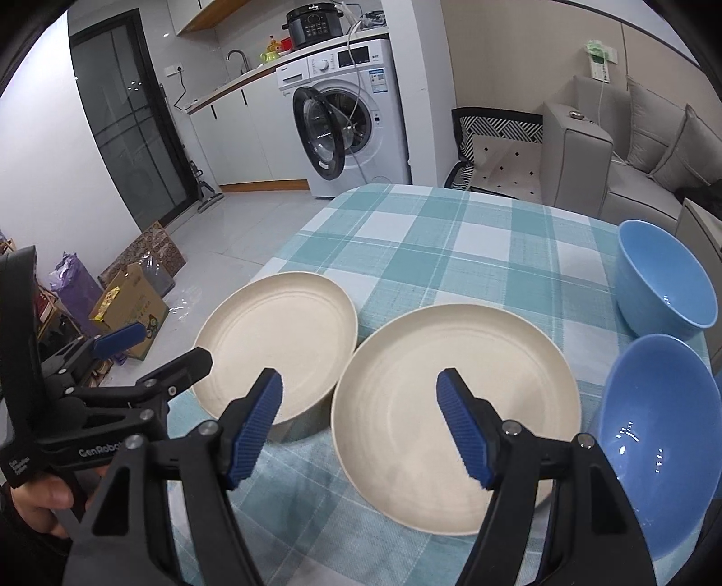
distance from camera to the surface at column 314, row 117: 3.8 ft.
spatial distance the surface at column 314, row 117 to the surface at column 298, row 355: 4.3 ft.
the surface at column 514, row 166 camera distance: 4.5 ft.
the surface at column 334, row 180 z distance from camera: 4.7 ft.
spatial distance the surface at column 415, row 434 to the surface at column 334, row 180: 4.8 ft.
the surface at column 359, row 180 behind the surface at column 298, row 355 (depth): 3.5 ft.
closer: the surface at column 478, row 176 or the surface at column 415, row 434: The surface at column 415, row 434.
